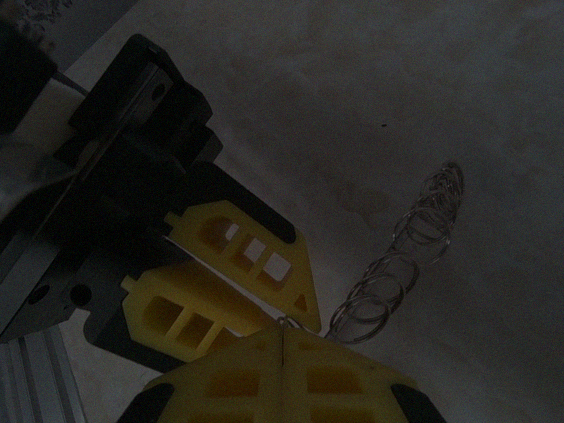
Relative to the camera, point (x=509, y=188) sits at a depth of 22.5 cm.
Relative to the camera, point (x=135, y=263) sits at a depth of 10.2 cm.
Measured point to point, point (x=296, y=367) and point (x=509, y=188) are 21.8 cm apart.
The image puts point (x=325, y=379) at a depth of 7.3 cm.
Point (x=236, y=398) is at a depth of 6.1 cm.
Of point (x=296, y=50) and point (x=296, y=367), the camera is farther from point (x=296, y=50).
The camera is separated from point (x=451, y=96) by 26.7 cm.
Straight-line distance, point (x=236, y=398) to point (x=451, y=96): 27.8 cm.
